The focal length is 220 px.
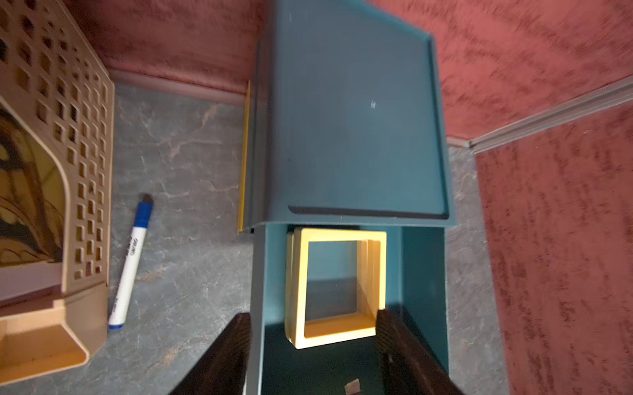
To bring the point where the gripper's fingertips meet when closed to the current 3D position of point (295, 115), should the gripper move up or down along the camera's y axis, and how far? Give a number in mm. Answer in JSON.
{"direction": "up", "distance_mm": 106}

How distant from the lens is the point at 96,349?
24.2 cm

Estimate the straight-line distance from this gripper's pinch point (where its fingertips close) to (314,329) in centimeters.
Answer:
12.0

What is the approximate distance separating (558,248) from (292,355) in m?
0.666

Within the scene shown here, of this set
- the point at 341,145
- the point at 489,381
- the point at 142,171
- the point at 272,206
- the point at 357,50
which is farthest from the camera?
the point at 489,381

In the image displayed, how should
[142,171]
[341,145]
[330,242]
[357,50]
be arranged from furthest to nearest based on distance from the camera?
[142,171]
[330,242]
[357,50]
[341,145]

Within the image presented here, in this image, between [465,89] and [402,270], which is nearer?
[402,270]

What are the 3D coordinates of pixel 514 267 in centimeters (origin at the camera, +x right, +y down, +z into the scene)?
(53.5, 17.9, 59.1)

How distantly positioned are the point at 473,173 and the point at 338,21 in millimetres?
608

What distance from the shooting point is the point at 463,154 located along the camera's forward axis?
61.6 cm

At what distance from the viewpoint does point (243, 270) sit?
0.342 m

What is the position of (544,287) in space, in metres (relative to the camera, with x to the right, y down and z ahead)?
(0.558, 0.207, 0.535)

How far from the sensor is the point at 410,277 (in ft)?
0.848

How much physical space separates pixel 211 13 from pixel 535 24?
1.372 ft

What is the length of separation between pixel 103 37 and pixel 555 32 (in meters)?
0.610

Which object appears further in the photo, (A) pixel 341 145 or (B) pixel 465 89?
(B) pixel 465 89

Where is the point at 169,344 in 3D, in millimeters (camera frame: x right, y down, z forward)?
(-190, 183, 291)

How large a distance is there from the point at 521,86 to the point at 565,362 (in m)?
0.584

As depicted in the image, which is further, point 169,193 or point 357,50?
point 169,193

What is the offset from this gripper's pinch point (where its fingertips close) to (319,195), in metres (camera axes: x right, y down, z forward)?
(0.004, -0.051, 0.067)

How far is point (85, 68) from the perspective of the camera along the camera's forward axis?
0.242m

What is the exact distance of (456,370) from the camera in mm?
480

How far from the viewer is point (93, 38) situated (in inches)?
11.23

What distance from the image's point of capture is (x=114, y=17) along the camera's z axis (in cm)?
26.1

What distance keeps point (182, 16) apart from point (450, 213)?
36.2cm

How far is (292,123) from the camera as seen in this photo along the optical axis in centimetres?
16.2

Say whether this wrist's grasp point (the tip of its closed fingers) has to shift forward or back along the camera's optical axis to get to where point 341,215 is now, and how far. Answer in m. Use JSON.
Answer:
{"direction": "forward", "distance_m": 0.069}
